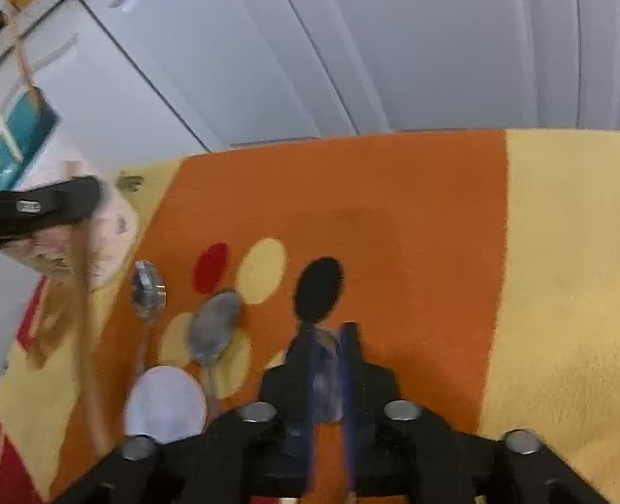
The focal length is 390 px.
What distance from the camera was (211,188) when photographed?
0.931ft

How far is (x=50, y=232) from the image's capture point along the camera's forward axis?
0.230 m

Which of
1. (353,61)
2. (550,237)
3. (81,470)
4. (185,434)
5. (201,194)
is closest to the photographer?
(550,237)

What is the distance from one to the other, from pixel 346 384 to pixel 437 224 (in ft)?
0.383

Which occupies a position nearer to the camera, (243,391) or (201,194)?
(243,391)

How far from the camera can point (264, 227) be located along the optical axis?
23.6cm

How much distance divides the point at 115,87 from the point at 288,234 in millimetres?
770

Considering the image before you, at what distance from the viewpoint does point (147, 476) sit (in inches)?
2.28

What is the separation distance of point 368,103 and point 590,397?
0.678 metres

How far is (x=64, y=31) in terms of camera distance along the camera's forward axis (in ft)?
1.967

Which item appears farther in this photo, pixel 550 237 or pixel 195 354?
pixel 195 354

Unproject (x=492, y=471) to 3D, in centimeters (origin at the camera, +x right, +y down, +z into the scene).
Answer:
(3.6, 4.4, 6.2)

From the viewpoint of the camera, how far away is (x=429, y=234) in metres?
0.183

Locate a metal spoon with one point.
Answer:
(326,357)

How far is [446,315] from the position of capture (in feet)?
0.522

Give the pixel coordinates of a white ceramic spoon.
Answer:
(166,404)

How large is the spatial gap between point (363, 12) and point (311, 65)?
0.162 metres

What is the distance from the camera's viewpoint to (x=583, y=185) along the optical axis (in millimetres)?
155

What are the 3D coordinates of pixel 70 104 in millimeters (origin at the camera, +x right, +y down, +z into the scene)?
(-508, -305, 659)
